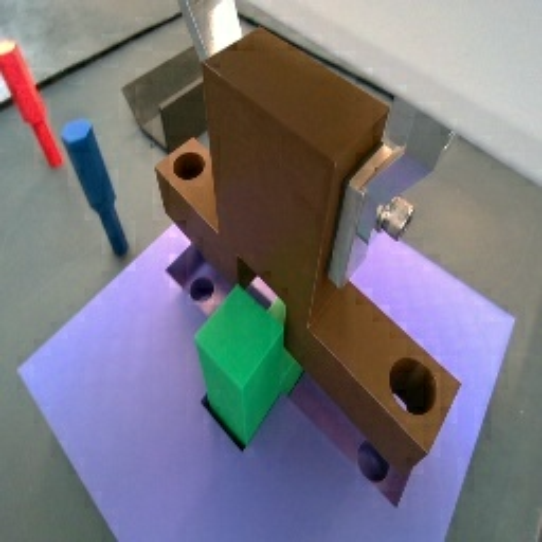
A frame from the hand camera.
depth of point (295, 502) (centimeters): 16.8
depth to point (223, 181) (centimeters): 15.1
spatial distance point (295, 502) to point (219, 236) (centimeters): 11.2
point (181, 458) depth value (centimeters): 17.8
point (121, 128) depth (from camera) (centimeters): 42.1
